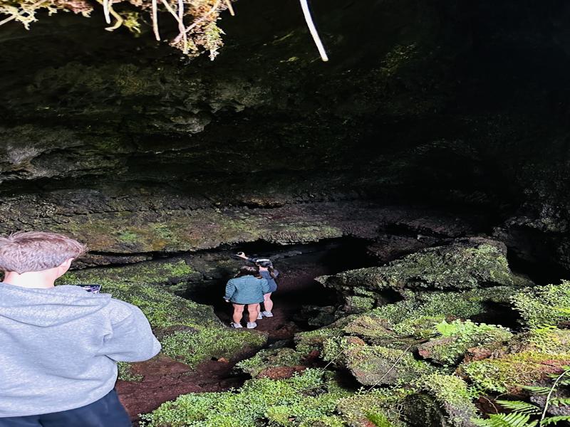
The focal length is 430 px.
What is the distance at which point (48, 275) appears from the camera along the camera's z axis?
1991 mm

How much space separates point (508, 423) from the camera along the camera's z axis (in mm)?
2043

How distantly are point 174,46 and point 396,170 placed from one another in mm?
6623

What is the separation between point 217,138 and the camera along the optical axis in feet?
23.8

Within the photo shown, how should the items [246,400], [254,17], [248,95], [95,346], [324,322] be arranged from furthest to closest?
1. [324,322]
2. [248,95]
3. [254,17]
4. [246,400]
5. [95,346]

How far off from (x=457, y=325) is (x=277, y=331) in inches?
187

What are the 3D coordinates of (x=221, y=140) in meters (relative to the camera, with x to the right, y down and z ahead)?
(-1.10, -1.26, 7.34)

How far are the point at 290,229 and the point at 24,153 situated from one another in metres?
5.13

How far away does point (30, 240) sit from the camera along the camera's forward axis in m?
1.97

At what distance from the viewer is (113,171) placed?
291 inches

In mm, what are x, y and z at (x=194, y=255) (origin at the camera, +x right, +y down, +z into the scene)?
(-1985, 911, 9320)

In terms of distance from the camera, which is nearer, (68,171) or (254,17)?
(254,17)

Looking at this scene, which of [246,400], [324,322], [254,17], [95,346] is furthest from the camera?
[324,322]

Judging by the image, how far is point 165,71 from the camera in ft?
16.4

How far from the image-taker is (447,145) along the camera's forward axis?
869 cm

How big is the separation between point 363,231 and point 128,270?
16.8ft

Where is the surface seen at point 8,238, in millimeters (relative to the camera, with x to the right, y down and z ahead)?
(-1289, 118, 1991)

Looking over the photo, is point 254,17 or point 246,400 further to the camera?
point 254,17

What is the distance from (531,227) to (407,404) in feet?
20.2

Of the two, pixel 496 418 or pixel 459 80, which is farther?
pixel 459 80

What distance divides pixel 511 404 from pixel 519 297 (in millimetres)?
2624

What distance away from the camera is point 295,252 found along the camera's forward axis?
10.5 metres

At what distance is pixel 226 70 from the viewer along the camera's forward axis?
5414 millimetres
